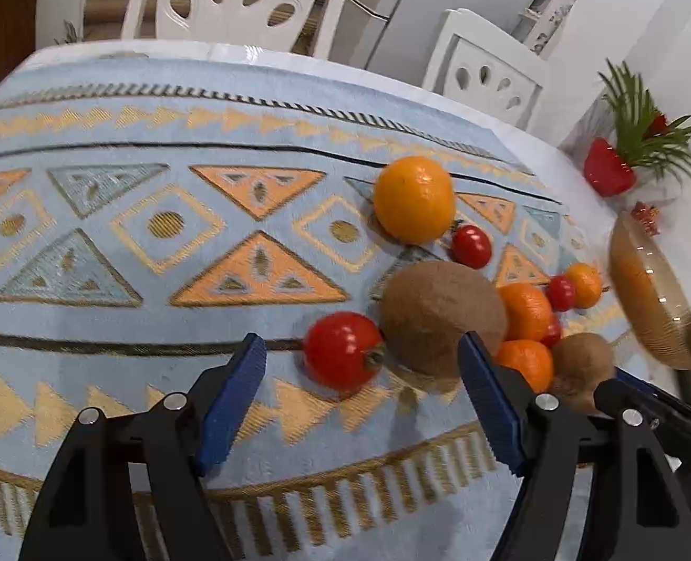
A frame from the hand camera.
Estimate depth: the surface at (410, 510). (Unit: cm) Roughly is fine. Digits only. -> 11
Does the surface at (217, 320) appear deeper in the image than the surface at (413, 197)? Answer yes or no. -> no
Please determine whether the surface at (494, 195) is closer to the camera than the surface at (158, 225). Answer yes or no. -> no
